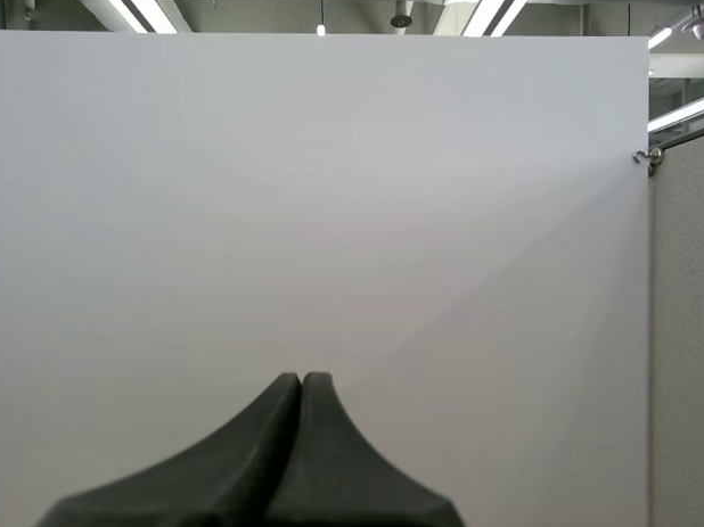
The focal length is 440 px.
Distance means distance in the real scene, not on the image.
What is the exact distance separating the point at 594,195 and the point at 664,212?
0.08m

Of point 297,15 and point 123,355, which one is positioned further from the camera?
point 297,15

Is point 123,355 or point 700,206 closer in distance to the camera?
point 700,206

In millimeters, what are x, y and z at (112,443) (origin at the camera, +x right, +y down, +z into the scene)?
(-307, 231, 557)

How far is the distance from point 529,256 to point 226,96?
1.425ft

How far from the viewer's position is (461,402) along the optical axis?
565 mm

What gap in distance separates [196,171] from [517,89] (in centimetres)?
41.8

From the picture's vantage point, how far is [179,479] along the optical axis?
0.06 m

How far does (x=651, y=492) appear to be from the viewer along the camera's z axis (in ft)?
1.88

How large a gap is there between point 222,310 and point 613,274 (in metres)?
0.50

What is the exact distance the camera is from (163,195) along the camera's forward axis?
0.56 meters

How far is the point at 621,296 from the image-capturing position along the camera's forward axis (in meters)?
0.57

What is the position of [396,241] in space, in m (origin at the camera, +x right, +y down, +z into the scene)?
(0.057, -0.027, 0.558)

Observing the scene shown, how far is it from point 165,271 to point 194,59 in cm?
27.0

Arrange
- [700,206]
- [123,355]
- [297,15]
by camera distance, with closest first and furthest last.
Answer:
1. [700,206]
2. [123,355]
3. [297,15]

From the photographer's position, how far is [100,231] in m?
0.55

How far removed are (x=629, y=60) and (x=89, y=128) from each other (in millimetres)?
690

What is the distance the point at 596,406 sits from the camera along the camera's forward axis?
570 millimetres

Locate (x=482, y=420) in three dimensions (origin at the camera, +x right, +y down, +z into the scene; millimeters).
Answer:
(169, 204, 566)

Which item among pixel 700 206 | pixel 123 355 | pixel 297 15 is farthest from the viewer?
pixel 297 15

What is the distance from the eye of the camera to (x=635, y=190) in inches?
22.16

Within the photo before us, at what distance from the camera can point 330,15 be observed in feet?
9.45
